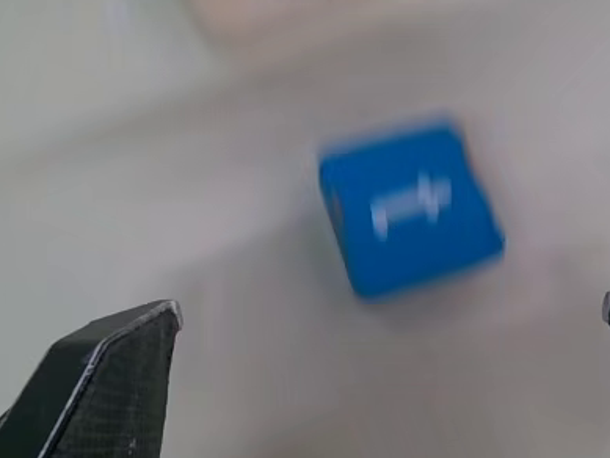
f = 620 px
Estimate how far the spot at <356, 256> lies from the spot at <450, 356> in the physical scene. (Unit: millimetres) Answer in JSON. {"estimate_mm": 25}
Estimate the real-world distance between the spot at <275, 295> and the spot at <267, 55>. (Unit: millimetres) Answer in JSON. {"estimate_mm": 52}
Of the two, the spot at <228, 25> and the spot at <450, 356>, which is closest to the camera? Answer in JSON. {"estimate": "spot at <450, 356>"}
